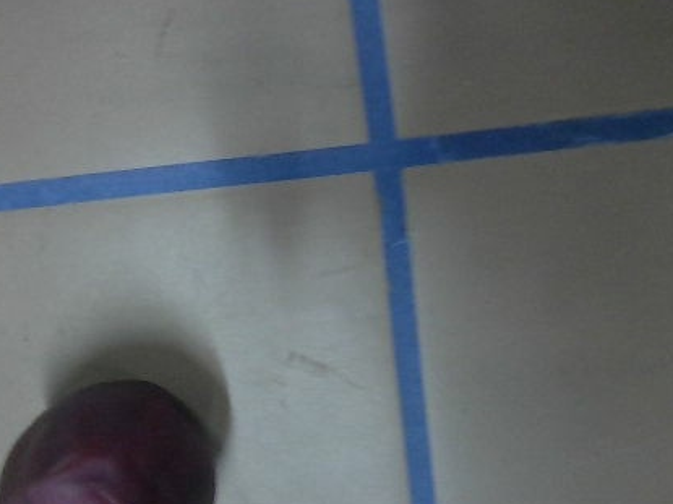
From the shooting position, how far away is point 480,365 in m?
0.279

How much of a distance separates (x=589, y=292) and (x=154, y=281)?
15.6cm

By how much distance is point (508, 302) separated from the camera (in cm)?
27.3

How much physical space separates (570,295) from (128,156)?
16.3cm

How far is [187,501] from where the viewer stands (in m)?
0.248

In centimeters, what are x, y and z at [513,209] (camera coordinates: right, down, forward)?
(6.1, -1.4, 26.5)

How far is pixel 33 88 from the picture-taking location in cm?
25.6

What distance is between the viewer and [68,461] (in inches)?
9.17

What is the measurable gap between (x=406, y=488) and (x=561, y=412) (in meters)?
0.066

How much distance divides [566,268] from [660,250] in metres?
0.032

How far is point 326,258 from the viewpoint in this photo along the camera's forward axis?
26.9 centimetres

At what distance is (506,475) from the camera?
0.290m

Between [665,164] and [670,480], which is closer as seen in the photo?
[665,164]

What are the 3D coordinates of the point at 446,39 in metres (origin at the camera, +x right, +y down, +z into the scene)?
(0.036, -0.069, 0.251)

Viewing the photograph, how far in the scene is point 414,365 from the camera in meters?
0.280

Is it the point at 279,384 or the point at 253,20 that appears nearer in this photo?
the point at 253,20

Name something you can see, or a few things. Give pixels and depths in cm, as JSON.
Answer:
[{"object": "maroon apple", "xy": [104, 496], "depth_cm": 23.0}]
